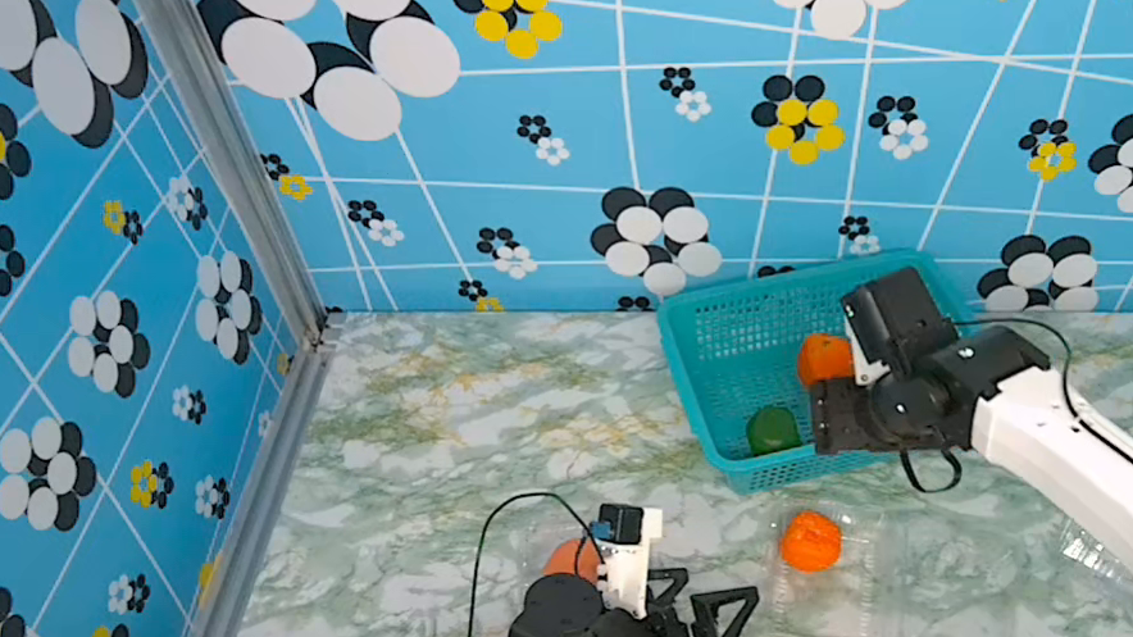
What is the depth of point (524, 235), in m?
1.18
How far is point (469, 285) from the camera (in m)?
1.24
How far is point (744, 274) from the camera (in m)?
1.23
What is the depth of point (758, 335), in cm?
116.8
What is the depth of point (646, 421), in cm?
112.6
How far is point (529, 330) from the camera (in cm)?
122.3
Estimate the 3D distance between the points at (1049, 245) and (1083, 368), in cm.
16.0
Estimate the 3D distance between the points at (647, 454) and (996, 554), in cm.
40.0
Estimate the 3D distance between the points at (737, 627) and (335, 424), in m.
0.60
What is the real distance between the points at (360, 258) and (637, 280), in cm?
35.3
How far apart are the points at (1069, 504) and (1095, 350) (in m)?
0.67
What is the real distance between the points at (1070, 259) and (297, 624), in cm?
100.4
